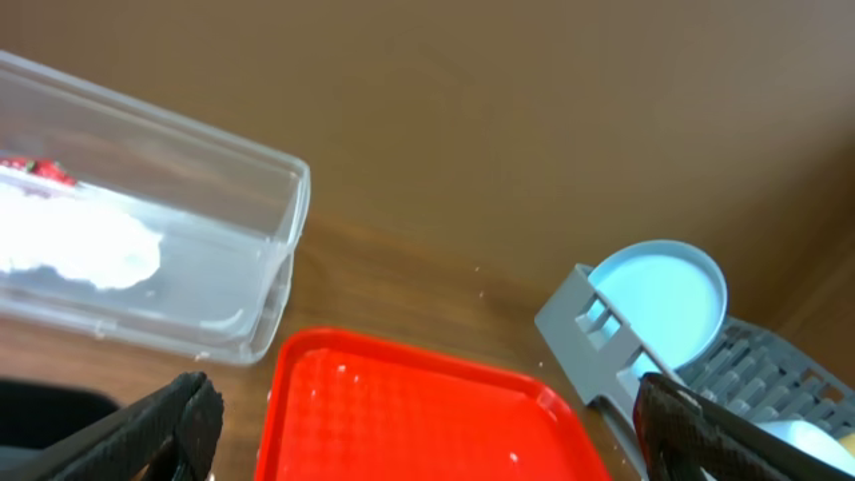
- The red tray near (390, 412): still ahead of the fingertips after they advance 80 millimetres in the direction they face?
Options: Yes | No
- Yes
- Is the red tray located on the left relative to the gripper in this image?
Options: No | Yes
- Yes
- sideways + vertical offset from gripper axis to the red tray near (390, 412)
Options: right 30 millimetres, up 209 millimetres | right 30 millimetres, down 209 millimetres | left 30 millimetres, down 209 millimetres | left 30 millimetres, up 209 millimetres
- left 30 millimetres, down 209 millimetres
